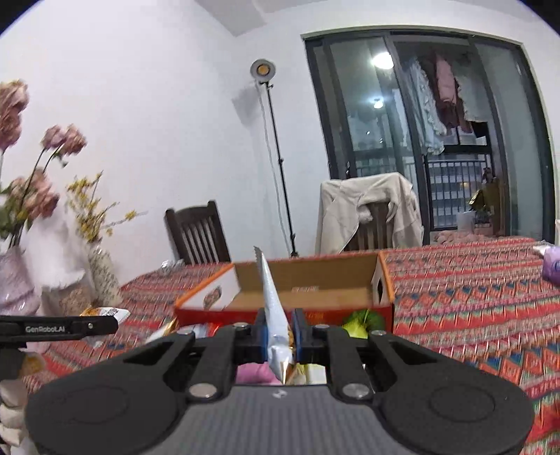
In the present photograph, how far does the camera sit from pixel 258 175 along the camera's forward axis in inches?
80.65

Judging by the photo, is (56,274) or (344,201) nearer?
(56,274)

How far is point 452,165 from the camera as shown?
3.107 meters

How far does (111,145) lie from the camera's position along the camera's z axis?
0.757 m

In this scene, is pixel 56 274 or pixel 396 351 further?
pixel 56 274

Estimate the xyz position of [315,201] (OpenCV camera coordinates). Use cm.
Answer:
(27.5, -39.9, 199.6)

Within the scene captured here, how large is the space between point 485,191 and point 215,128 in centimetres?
373.5

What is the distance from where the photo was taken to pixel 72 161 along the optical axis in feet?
1.967

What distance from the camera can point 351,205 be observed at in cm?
126.2

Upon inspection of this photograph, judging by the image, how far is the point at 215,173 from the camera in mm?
1486

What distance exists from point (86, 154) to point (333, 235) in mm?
1158

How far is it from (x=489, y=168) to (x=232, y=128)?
3725 millimetres

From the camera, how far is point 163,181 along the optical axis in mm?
1048

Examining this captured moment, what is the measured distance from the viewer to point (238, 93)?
6.026 ft

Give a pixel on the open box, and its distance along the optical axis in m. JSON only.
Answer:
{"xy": [315, 291], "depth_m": 0.547}

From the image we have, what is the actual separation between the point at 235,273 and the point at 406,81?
2.185m

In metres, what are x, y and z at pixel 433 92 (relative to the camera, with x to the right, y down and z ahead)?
(1.622, -1.703, 2.017)

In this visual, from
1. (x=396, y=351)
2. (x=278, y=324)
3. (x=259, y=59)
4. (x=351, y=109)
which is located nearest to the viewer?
(x=396, y=351)

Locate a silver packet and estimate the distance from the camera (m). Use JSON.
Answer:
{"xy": [275, 315], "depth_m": 0.125}
